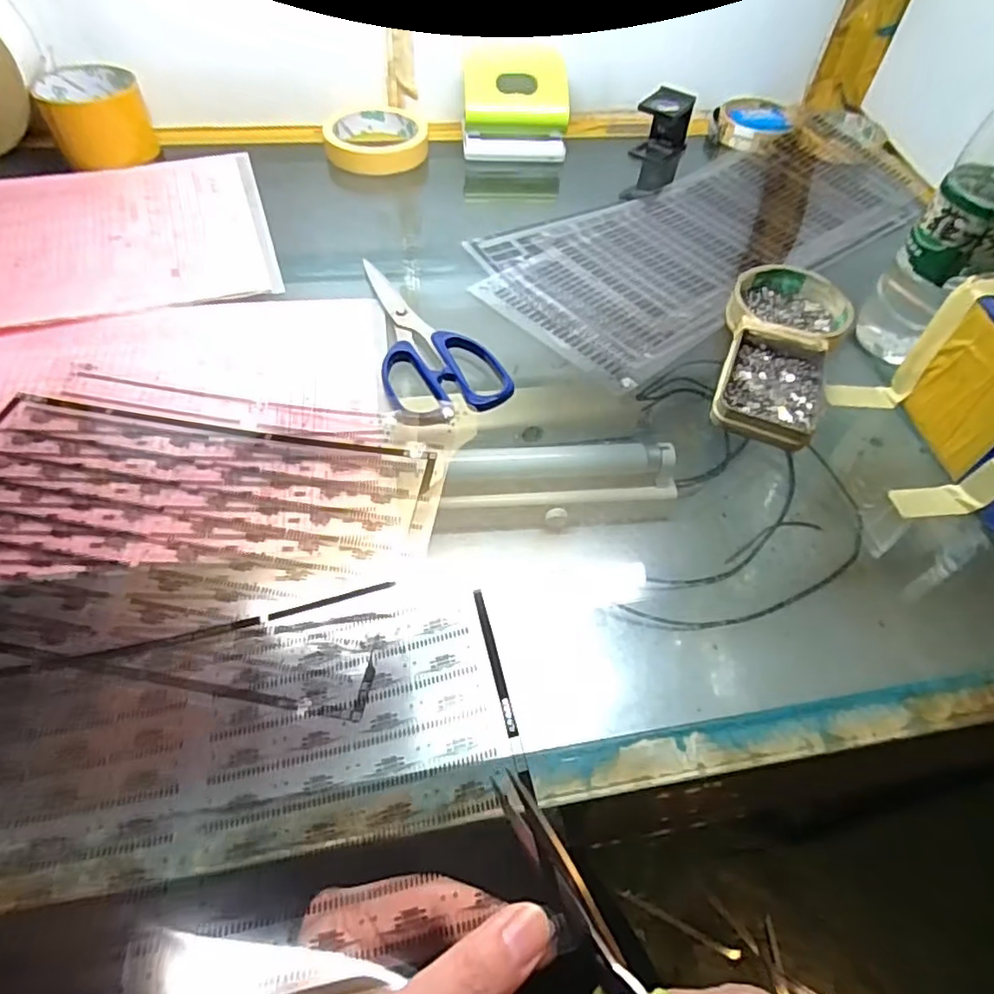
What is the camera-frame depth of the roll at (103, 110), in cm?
53.7
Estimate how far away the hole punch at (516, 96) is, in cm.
57.9
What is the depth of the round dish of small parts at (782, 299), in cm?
45.1
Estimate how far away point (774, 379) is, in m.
0.395
